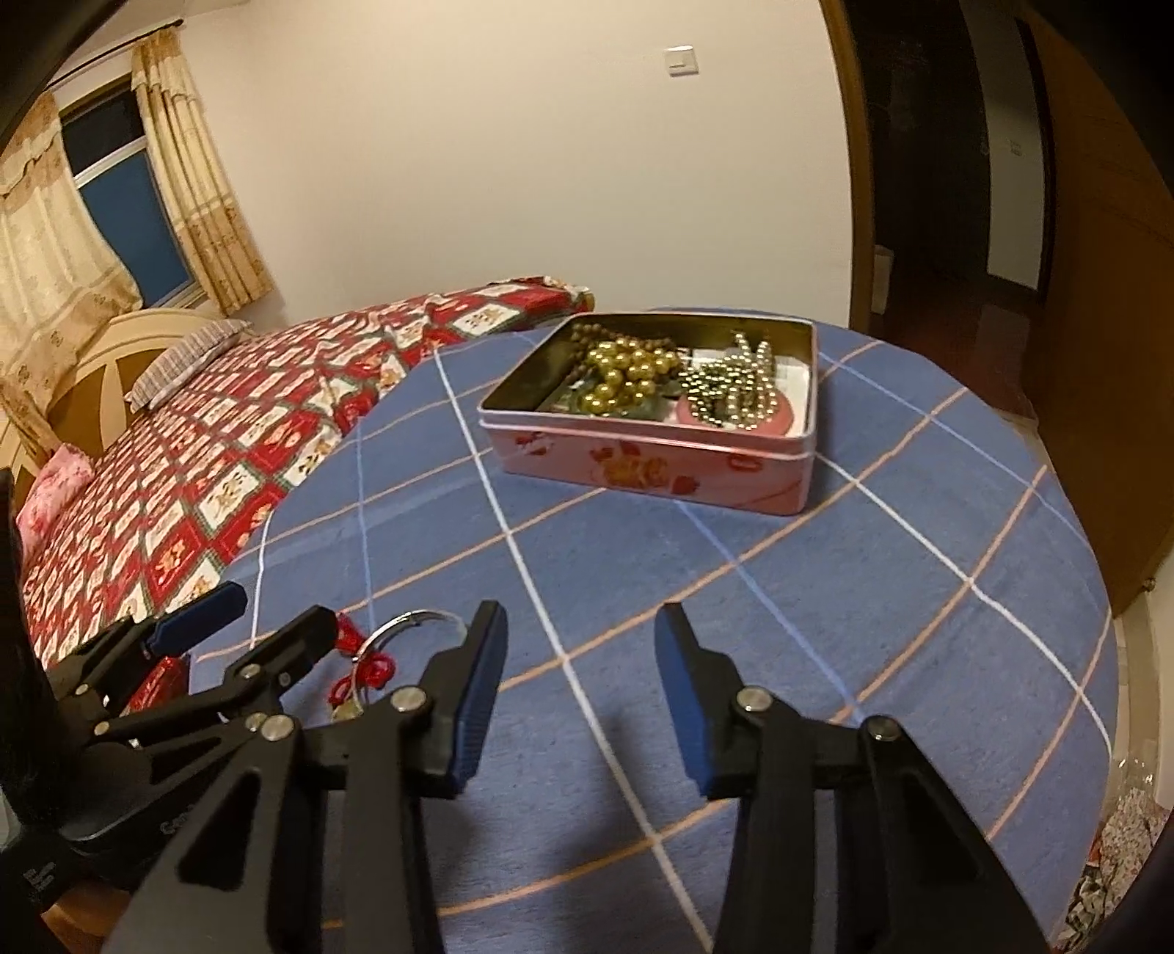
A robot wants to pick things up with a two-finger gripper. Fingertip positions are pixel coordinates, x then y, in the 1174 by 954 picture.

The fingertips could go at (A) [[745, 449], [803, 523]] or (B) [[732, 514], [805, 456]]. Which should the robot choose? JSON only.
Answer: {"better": "A", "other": "finger_hits_object"}

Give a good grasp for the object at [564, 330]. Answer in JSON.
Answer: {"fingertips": [[773, 429], [843, 436]]}

